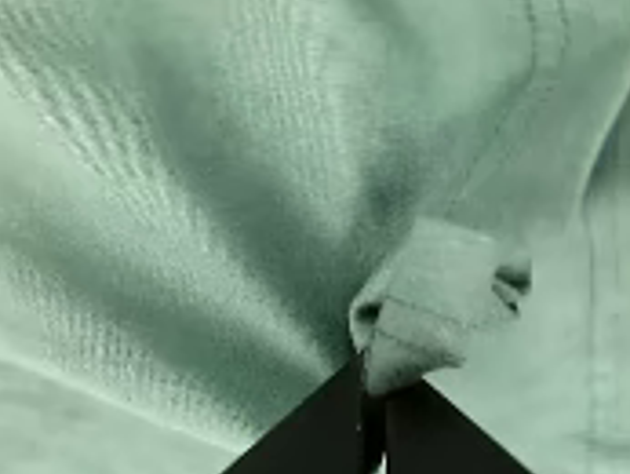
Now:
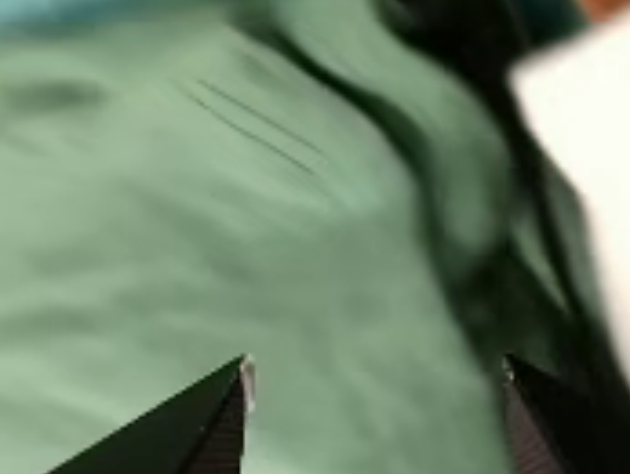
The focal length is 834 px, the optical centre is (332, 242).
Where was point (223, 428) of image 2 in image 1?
on the gripper
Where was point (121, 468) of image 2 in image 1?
on the gripper
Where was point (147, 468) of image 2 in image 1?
on the gripper
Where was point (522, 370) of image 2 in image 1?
on the gripper
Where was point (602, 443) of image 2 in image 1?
on the gripper
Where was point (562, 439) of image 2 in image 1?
on the gripper
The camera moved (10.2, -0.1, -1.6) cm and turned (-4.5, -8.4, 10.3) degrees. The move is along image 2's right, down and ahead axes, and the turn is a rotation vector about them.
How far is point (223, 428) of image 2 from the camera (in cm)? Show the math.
Match in image 1: it moves with the camera, so can't triangulate
Depth by eye ≈ 14.3 cm
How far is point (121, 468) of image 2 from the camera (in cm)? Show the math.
Match in image 1: it moves with the camera, so can't triangulate
Depth by eye ≈ 11.4 cm
